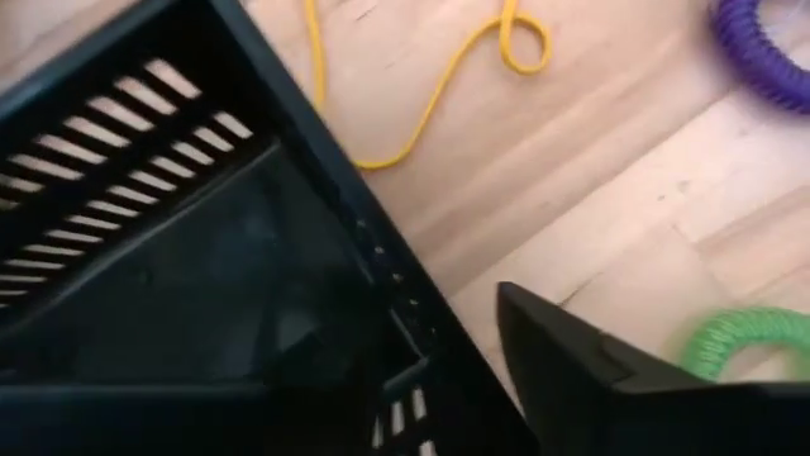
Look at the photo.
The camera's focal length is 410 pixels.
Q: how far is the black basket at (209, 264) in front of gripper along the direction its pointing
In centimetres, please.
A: 2.1 centimetres more.
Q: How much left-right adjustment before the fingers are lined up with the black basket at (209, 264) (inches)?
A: That's 2.9 inches to the left.
